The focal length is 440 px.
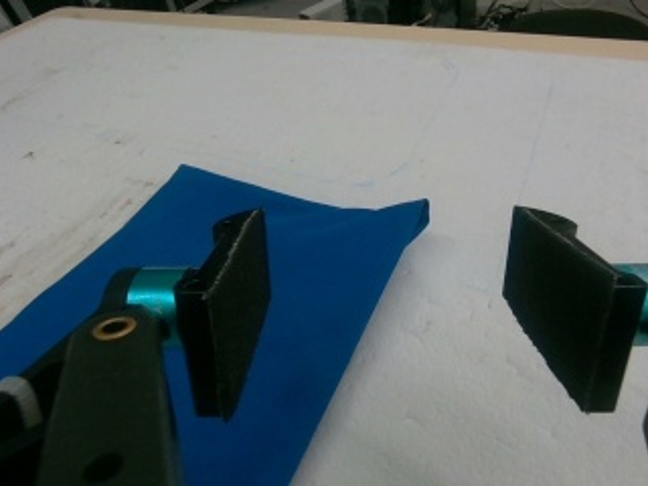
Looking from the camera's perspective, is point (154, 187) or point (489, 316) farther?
point (154, 187)

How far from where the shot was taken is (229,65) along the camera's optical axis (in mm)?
425

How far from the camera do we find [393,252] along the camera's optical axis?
0.213 metres

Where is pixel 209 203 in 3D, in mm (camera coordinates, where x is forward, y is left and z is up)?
(273, 70, 24)

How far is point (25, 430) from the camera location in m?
0.066

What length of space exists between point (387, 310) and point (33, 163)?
0.313m

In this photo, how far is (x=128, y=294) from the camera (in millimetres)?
81

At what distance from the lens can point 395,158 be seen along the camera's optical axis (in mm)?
284

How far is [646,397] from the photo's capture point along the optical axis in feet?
0.524

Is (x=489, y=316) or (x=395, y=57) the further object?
(x=395, y=57)

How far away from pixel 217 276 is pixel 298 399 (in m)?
0.114

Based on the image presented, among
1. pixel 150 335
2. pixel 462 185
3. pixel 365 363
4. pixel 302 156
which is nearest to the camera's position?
pixel 150 335

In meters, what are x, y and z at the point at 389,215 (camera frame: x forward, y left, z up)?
(0.228, -0.034, 0.014)

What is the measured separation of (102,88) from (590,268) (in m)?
0.471

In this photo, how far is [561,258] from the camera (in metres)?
0.082

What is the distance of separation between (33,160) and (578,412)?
1.320 ft

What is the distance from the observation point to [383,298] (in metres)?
0.211

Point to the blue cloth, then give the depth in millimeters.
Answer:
(308, 274), 217 millimeters
